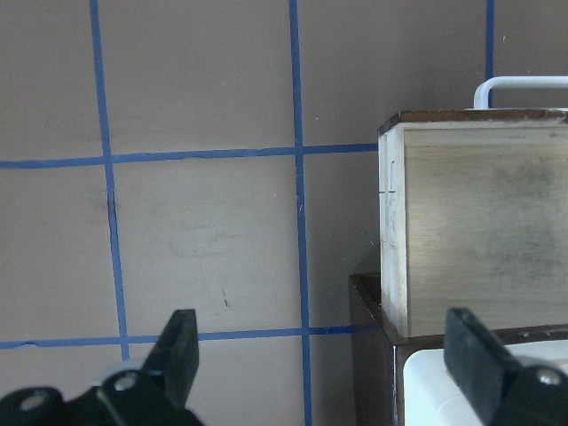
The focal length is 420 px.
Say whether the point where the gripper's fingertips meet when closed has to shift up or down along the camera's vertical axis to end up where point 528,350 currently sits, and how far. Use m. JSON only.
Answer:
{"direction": "down", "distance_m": 0.067}

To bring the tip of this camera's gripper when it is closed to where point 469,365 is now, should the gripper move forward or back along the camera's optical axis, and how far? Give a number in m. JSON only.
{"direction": "back", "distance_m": 0.037}

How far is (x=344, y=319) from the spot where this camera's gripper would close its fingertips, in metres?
0.407

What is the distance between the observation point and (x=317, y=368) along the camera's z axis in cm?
55.5

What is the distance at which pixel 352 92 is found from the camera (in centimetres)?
51.5

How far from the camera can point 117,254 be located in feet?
1.746

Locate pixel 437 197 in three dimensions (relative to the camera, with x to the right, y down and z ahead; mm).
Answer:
(144, -14, 410)

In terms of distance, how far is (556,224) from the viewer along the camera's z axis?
0.412 metres

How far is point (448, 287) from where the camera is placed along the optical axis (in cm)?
41.2

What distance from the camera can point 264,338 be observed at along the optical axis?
549 millimetres

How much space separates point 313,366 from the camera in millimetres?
554

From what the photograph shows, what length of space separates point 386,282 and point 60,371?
44.6cm

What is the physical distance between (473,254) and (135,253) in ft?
1.311

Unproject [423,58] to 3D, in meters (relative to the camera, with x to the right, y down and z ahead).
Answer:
(0.164, -0.190, 0.512)

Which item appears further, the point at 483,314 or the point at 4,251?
the point at 4,251

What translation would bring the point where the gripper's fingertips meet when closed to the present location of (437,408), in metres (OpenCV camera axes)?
(0.081, 0.085, 0.101)

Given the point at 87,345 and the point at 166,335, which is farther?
the point at 87,345

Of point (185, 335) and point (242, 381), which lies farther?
point (242, 381)

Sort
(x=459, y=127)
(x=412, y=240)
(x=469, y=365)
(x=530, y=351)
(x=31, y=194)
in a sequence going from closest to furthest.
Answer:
(x=469, y=365), (x=530, y=351), (x=459, y=127), (x=412, y=240), (x=31, y=194)

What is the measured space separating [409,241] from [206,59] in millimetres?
324

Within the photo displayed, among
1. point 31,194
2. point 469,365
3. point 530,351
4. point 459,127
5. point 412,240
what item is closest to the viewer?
point 469,365

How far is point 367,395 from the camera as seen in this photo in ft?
1.482

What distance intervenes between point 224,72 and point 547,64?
0.402 metres

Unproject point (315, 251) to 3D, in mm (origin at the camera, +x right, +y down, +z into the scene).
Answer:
(31, 51, 537)

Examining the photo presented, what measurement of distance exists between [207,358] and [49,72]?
41.1cm

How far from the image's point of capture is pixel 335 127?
519 millimetres

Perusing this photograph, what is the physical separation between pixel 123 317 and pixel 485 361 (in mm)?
518
